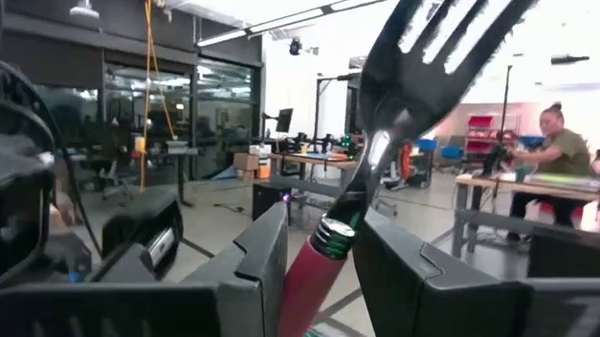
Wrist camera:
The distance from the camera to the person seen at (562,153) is 2.70 meters.
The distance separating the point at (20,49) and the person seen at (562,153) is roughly 5.47 meters.
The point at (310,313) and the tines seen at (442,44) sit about 0.09 meters from each other.
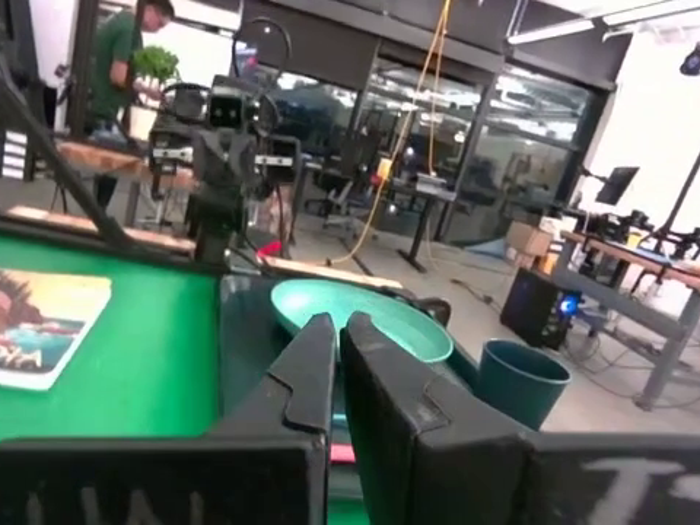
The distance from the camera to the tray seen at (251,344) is 0.55 meters.
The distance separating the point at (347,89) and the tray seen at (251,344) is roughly 4.43 meters.
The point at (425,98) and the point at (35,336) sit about 4.88 meters from each other.
